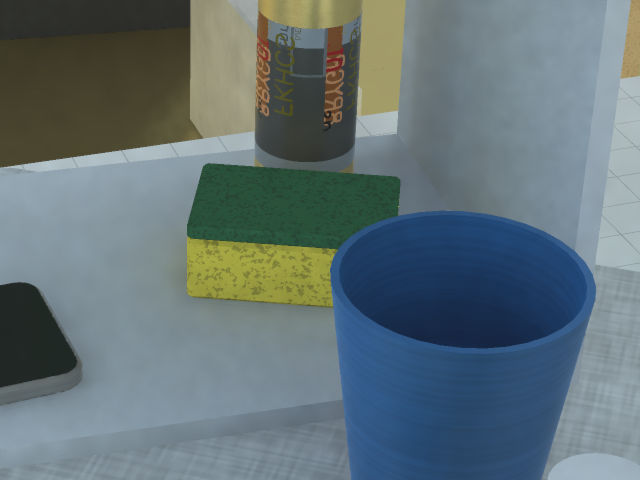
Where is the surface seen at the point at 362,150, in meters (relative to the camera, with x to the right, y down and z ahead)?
(0.020, -0.043, 0.888)

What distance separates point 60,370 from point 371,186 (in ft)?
0.529

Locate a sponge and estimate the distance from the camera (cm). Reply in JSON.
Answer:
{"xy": [277, 230], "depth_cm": 75.2}

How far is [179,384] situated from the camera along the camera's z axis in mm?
719

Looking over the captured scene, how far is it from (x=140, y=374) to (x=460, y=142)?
189 mm

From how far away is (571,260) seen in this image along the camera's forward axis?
0.631 meters

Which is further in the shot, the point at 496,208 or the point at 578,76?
the point at 496,208

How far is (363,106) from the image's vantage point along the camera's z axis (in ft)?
8.413

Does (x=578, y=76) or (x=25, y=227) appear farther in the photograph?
(x=25, y=227)

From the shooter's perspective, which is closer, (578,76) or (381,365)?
(381,365)

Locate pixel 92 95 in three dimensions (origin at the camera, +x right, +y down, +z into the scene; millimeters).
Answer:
(-315, -200, 2561)

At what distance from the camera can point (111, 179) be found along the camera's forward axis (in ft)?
2.803

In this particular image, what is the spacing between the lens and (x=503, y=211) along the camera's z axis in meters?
0.777

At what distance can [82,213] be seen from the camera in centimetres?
82.7

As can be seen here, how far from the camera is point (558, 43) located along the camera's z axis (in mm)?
701

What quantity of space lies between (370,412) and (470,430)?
0.035 metres

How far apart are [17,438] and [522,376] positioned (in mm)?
203

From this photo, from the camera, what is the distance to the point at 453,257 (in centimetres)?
65.9
